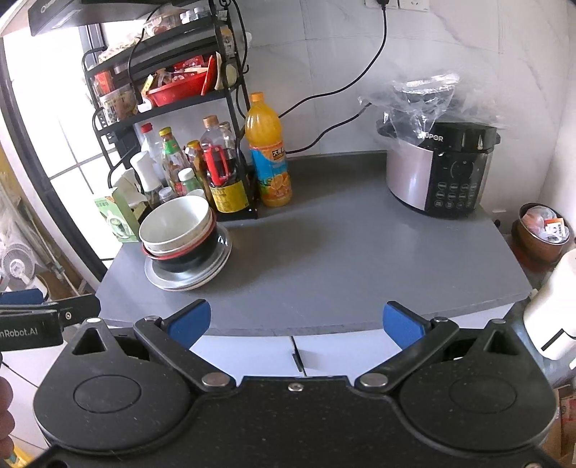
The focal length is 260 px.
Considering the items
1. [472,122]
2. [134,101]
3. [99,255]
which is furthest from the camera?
[99,255]

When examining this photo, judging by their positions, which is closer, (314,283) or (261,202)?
(314,283)

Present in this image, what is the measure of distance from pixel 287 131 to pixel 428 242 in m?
0.489

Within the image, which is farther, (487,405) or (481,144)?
(481,144)

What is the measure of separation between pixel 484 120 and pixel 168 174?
2.525 ft

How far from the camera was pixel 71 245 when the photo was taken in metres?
1.060

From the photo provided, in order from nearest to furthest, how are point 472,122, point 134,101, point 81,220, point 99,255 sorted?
point 472,122 < point 134,101 < point 81,220 < point 99,255

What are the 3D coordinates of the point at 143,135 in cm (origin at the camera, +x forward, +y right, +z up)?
(65.5, -44.6, 30.0)

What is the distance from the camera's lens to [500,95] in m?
0.585

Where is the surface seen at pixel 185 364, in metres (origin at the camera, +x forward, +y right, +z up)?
(0.060, -0.029, -0.033)

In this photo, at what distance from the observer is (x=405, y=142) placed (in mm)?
484

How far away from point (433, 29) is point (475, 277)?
0.646 meters

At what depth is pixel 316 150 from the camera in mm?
778

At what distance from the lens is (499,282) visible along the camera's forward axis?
0.421m

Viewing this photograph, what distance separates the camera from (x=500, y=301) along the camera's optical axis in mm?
401

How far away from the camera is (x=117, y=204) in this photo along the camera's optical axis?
0.588 meters

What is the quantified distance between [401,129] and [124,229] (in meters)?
0.741

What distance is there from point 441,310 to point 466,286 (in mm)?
82

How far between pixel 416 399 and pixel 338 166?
0.785 m

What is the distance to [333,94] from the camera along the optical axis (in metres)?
0.654

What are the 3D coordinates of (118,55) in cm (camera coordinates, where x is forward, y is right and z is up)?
(43.7, -43.8, 44.9)

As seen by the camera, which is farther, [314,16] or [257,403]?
[314,16]

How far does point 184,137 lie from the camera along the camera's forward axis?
2.401 ft
